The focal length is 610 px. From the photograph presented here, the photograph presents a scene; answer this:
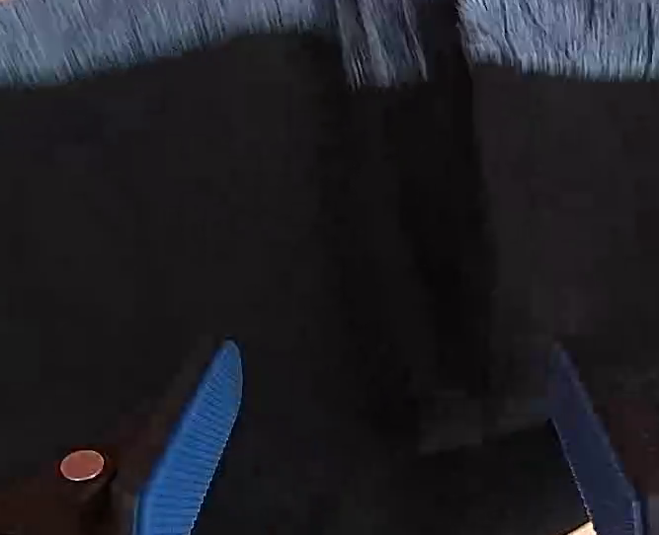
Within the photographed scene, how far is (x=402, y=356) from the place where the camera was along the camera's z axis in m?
0.211

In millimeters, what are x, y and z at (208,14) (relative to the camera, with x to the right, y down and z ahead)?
(-53, -105, 239)

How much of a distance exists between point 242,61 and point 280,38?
0.061 feet

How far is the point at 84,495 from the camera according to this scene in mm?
80

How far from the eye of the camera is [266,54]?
0.775 feet

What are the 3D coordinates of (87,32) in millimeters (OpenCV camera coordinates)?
(-108, -99, 238)

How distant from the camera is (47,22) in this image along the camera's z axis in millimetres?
239

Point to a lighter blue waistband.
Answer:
[635,18]

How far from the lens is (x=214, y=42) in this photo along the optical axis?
0.780 feet

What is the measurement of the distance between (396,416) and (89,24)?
0.674 feet

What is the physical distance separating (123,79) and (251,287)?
0.104 meters

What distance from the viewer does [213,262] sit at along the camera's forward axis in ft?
0.722

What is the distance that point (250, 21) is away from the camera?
239 millimetres

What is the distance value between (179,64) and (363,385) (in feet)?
0.480

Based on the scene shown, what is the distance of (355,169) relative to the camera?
227mm
